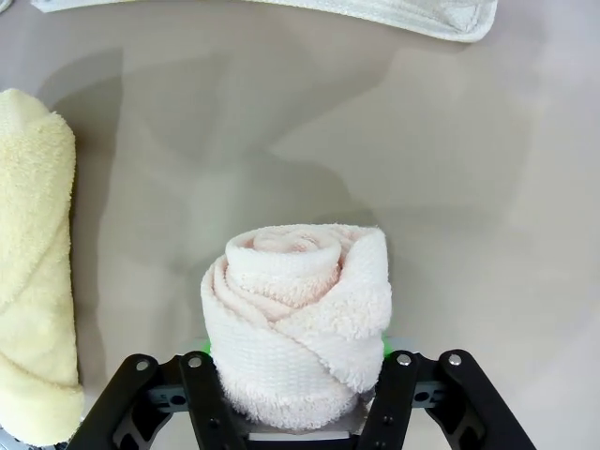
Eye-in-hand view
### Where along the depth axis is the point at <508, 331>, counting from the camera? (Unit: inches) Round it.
The camera is 6 in from the point at <508, 331>.

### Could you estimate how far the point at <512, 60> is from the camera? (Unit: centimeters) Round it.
Depth: 12 cm.

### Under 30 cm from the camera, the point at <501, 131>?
yes

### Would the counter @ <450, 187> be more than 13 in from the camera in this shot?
no

